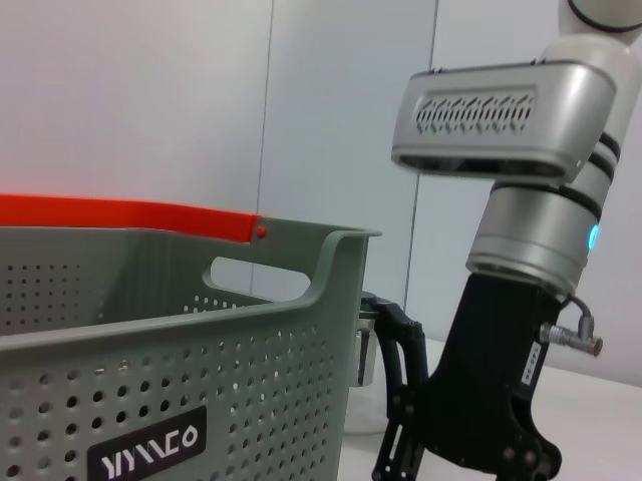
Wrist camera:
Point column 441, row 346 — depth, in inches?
36.8 inches
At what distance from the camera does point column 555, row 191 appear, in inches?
12.7 inches
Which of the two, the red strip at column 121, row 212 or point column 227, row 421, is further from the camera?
The red strip at column 121, row 212
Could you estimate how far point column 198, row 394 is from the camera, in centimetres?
27.1 centimetres
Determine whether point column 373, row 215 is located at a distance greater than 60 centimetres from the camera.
Yes
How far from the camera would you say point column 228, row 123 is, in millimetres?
618 millimetres
